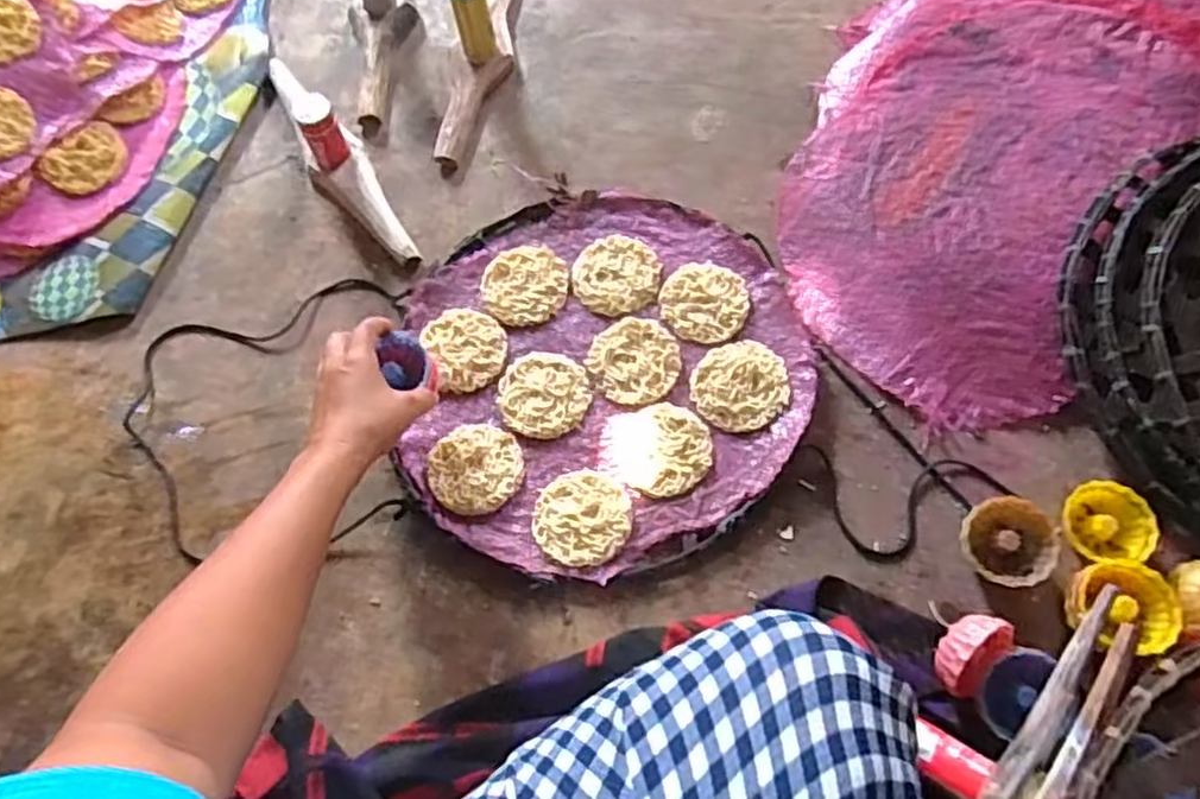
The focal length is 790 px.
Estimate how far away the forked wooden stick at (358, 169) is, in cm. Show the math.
Opposite edges: (272, 57), (415, 268)
True size ≈ 24.4 cm
Size in the image = √((415 − 272)² + (268 − 57)²) = 255 px
Distance = focal length × true size / size in the image = 790 × 24.4 / 255 = 75.6 cm
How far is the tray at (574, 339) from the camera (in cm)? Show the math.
Opposite edges: (407, 431), (806, 428)
True size ≈ 34.3 cm
Size in the image = √((806 − 407)² + (431 − 428)²) = 399 px
Distance = focal length × true size / size in the image = 790 × 34.3 / 399 = 67.9 cm
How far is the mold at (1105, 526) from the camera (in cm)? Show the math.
Opposite edges: (1061, 521), (1158, 521)
True size ≈ 7.3 cm
Size in the image = 1158 − 1061 = 97 px
Distance = focal length × true size / size in the image = 790 × 7.3 / 97 = 59.5 cm
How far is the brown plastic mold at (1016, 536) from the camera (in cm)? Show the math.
Opposite edges: (960, 542), (1060, 542)
True size ≈ 7.5 cm
Size in the image = 1060 − 960 = 100 px
Distance = focal length × true size / size in the image = 790 × 7.5 / 100 = 59.2 cm
